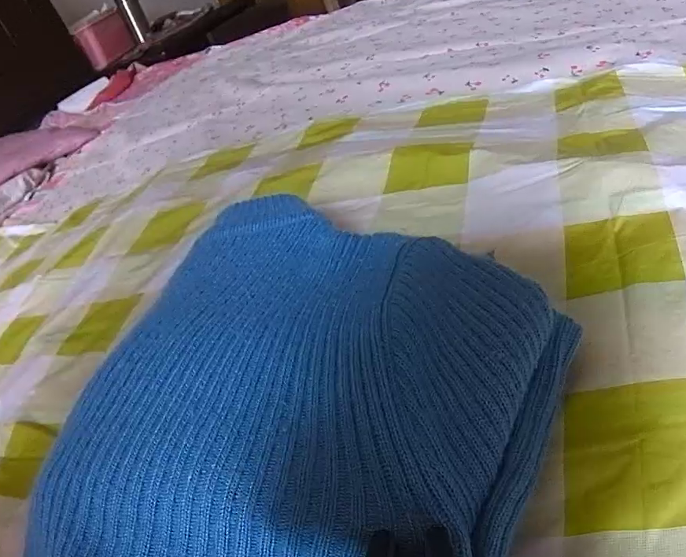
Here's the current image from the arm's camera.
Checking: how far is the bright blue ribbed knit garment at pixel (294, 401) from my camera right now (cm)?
Depth: 17.5 cm.
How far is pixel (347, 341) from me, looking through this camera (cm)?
Approximately 18.9 cm.
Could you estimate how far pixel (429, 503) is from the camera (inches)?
5.3 in or so.
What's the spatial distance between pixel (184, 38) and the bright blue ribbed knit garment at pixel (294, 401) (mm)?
Roughly 1555 mm.
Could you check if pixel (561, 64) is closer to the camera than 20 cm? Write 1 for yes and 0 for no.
0
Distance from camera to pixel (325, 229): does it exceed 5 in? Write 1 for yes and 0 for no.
1
